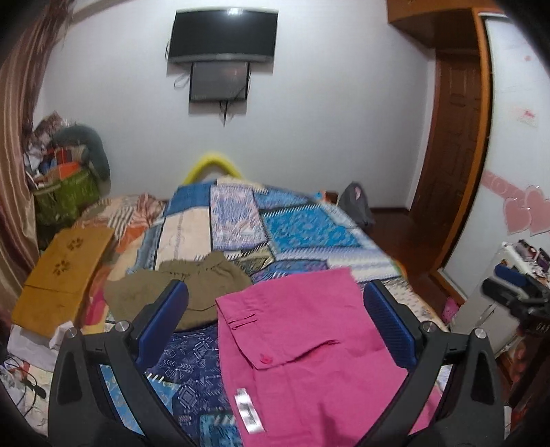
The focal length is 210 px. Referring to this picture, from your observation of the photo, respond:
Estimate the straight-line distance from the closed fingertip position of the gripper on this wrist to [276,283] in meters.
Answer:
0.278

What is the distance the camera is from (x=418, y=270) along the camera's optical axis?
52.07 inches

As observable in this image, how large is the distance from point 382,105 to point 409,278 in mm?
1495

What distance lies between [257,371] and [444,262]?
59.76 inches

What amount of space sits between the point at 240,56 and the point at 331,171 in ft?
3.927

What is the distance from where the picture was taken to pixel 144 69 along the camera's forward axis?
994 millimetres

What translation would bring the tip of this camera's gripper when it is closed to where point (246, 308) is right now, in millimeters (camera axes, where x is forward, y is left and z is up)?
(212, 50, -117)

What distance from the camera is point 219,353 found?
265mm

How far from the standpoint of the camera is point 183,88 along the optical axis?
116.3 cm

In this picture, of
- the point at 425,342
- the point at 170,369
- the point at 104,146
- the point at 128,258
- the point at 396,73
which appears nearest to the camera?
the point at 425,342

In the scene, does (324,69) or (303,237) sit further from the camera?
(324,69)

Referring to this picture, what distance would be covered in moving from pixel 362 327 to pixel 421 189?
2215 mm

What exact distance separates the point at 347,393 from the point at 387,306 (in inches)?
8.45

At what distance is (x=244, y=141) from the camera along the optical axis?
1.477 m

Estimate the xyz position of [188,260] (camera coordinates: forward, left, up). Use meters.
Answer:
(0.517, 0.231, -0.102)

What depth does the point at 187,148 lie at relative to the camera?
138.8cm

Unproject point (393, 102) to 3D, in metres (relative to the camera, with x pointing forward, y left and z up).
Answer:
(1.536, -1.111, 1.125)

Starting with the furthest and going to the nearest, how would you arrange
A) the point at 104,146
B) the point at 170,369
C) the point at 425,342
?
the point at 104,146, the point at 170,369, the point at 425,342

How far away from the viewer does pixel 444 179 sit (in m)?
1.578

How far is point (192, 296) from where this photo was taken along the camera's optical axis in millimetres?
404

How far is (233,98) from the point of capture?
1.234m

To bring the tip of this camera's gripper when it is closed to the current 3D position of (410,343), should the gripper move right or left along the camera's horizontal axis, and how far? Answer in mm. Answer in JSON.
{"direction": "right", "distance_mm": 54}

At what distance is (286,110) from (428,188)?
1665mm

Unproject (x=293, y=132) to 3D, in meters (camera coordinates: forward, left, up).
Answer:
(1.526, -0.138, 0.685)

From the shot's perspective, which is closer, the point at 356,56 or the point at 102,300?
the point at 102,300

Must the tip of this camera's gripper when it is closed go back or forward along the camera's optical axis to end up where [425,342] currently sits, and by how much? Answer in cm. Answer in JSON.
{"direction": "back", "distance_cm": 7.2}

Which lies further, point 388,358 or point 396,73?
point 396,73
